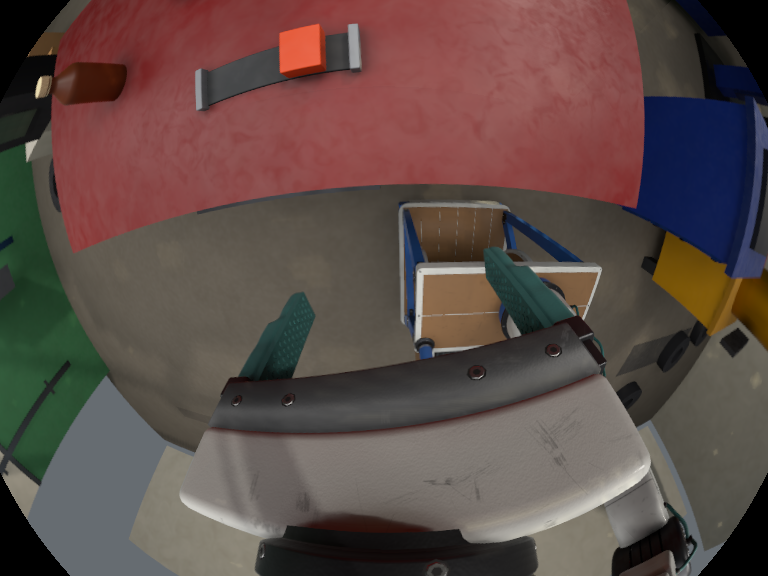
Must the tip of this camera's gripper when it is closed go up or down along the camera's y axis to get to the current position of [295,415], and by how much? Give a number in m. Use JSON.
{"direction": "down", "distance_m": 0.035}

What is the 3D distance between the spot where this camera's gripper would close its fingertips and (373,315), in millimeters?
1480

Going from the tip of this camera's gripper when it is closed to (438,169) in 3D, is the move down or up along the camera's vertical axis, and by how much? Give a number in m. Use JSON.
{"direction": "up", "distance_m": 0.143}

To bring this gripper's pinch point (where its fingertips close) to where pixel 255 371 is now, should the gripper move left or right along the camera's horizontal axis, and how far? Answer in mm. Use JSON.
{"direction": "left", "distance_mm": 61}

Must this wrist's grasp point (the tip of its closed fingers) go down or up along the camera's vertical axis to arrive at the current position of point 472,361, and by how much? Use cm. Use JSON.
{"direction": "down", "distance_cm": 2.0}

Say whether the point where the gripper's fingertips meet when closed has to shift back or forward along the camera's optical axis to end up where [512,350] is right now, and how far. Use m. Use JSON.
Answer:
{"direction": "back", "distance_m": 0.095}

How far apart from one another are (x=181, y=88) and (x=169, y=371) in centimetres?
319.4

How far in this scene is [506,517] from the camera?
0.085 ft

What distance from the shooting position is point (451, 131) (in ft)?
0.861

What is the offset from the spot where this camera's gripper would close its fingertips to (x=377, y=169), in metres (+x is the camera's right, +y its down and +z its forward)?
(-0.014, -0.142, 0.138)

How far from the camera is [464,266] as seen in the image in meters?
0.533

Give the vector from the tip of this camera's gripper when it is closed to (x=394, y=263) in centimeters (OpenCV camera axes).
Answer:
(5.3, -13.5, 128.4)

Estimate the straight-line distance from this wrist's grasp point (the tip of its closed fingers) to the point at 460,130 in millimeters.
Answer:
234

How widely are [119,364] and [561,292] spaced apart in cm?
496.8

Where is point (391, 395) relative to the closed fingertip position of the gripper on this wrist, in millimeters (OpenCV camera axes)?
(-4, 28, -95)

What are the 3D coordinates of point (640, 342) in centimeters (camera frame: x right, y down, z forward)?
(287.2, 61.0, 179.7)

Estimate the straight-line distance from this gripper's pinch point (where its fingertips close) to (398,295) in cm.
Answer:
139.2

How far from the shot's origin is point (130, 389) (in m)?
2.661

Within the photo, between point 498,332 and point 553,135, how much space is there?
19.38 inches

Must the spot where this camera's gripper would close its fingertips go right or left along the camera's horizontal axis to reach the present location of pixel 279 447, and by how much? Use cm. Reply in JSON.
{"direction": "left", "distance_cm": 3.1}
